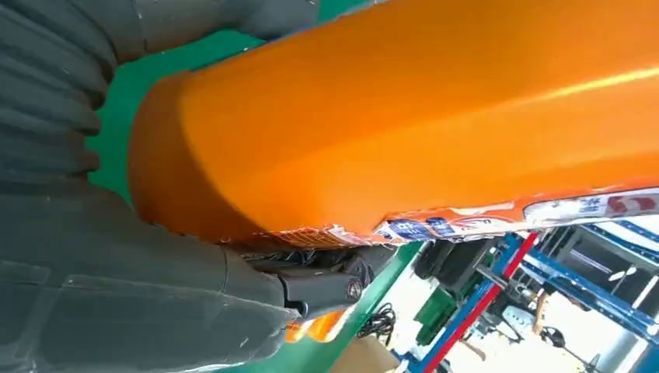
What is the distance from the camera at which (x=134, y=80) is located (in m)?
0.224

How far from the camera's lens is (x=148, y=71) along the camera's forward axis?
0.743 feet

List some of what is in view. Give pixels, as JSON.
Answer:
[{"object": "bottle", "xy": [434, 116]}]

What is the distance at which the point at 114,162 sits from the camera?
0.240m

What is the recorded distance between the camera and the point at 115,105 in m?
0.223

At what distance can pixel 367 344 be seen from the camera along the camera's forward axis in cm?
89.3

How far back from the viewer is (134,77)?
22.2cm

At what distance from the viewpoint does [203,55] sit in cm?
24.9
